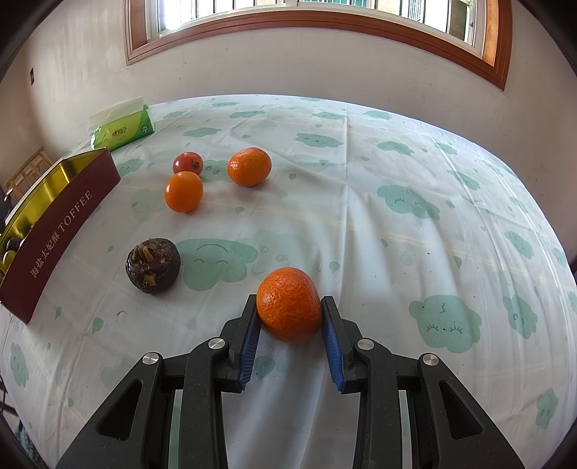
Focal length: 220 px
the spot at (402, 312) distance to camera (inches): 4.9
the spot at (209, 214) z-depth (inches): 7.0
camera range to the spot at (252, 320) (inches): 3.7
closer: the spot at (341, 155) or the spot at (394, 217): spot at (394, 217)
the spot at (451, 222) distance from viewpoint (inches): 7.2
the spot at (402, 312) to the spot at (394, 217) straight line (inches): 3.5
